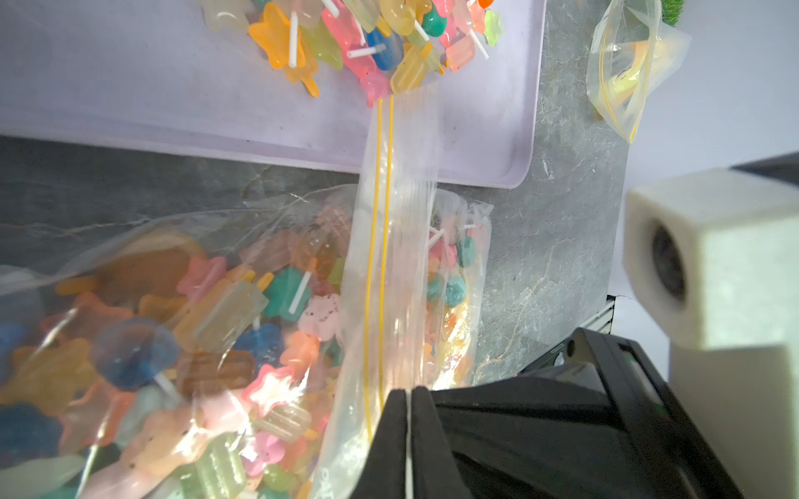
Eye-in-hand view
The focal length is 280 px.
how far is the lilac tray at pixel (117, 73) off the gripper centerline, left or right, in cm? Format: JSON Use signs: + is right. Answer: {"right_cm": -9.5}
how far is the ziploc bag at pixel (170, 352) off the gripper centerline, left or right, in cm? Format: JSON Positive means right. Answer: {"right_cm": -8.0}
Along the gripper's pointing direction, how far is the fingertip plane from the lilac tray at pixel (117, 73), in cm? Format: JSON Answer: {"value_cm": 4.5}
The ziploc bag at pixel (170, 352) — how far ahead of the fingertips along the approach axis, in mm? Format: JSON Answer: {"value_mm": 9}
